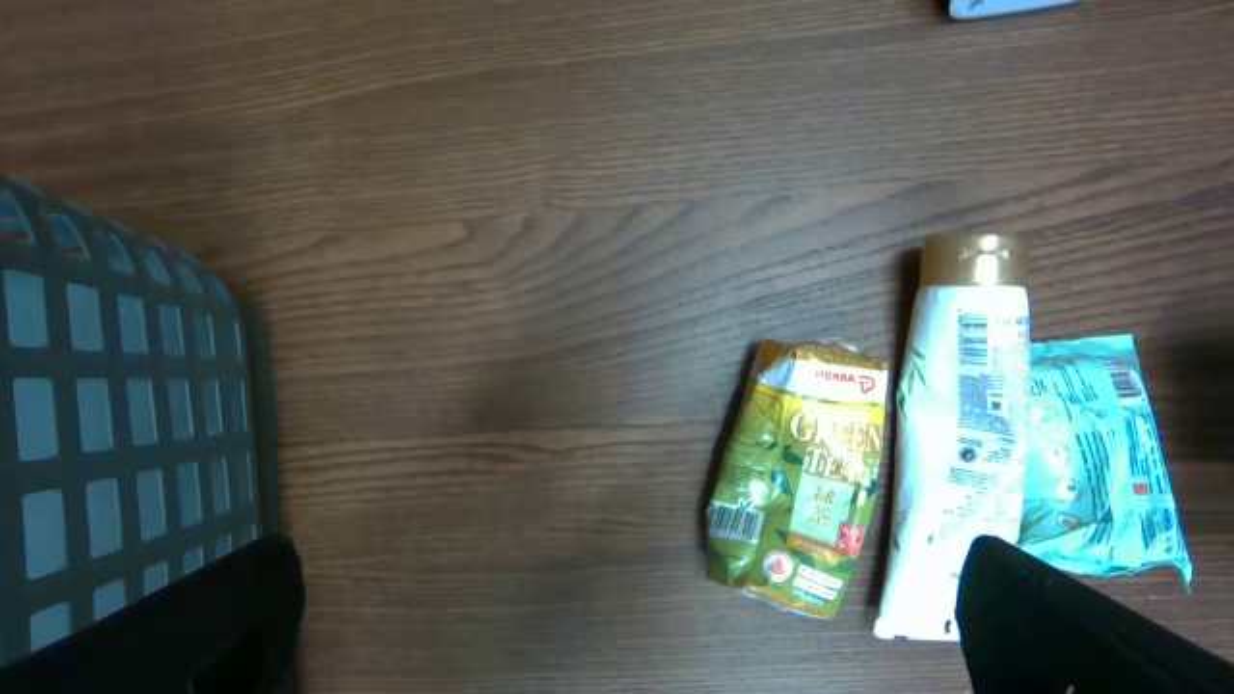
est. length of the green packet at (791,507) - 0.128m.
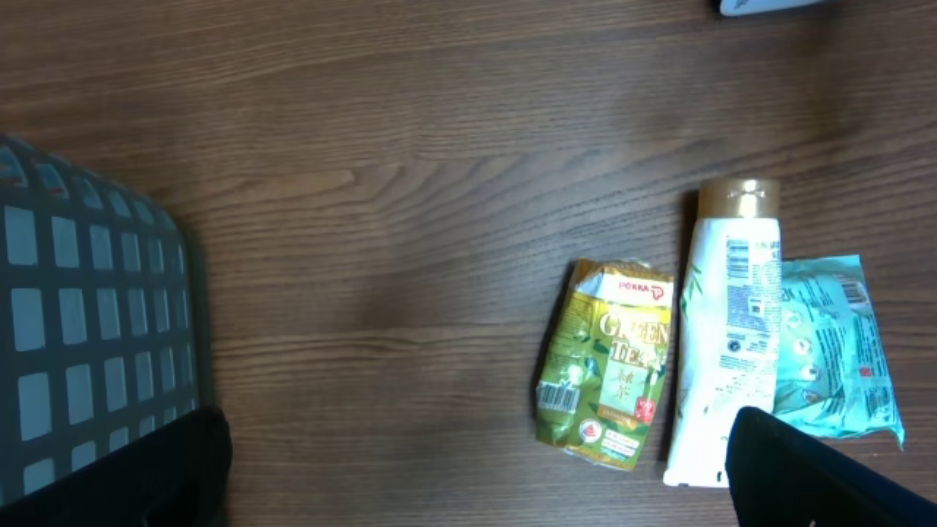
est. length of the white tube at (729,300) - 0.205m.
